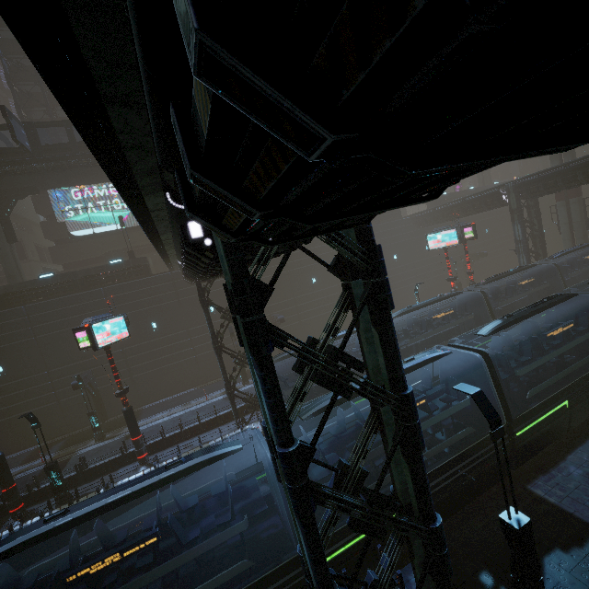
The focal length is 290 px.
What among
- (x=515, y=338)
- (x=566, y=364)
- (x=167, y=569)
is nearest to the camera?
(x=167, y=569)

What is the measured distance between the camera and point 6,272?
27.1m

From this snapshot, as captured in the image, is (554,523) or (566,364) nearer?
(554,523)

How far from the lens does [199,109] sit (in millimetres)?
1984

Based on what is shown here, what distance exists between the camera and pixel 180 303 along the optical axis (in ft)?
97.2

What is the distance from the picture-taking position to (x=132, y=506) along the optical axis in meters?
15.2

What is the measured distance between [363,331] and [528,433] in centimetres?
980

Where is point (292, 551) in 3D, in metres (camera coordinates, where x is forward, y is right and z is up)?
(8.00, -0.06, -6.99)

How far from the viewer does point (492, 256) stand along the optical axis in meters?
45.3

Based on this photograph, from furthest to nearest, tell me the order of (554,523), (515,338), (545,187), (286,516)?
(545,187), (515,338), (554,523), (286,516)

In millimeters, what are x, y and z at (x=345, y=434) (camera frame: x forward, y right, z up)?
(10625, 1843, -5063)

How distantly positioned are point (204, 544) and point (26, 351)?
27.8 metres

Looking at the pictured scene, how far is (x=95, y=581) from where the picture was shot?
6.86 m

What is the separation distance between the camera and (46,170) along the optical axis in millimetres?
26453

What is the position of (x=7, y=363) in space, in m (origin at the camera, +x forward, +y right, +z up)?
(25.03, -24.37, -5.91)

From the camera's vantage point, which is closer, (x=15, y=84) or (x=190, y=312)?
(x=190, y=312)

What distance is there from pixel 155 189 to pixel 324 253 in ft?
96.8

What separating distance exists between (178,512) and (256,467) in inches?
161

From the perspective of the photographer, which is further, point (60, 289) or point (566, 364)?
point (60, 289)

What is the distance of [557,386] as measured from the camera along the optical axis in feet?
43.6

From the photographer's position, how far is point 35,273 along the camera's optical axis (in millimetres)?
37844

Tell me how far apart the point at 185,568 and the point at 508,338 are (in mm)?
15305

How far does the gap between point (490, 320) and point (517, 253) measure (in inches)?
544
